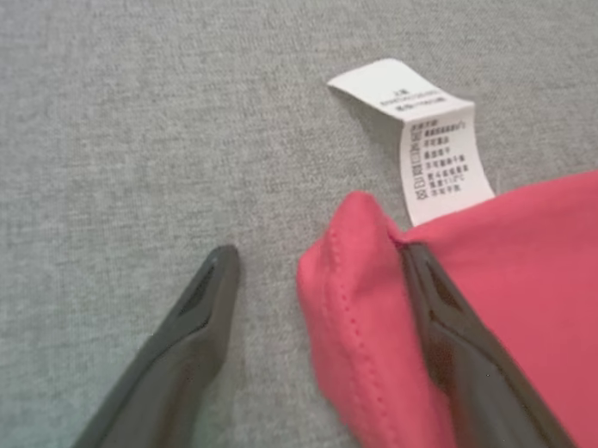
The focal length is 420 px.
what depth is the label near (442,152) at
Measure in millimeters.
115
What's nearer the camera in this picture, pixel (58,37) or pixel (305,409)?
pixel (305,409)
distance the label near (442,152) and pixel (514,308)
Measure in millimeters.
45
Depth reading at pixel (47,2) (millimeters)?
131
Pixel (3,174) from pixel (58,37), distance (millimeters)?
47
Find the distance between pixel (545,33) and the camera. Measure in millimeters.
146
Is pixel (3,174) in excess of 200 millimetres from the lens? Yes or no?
no
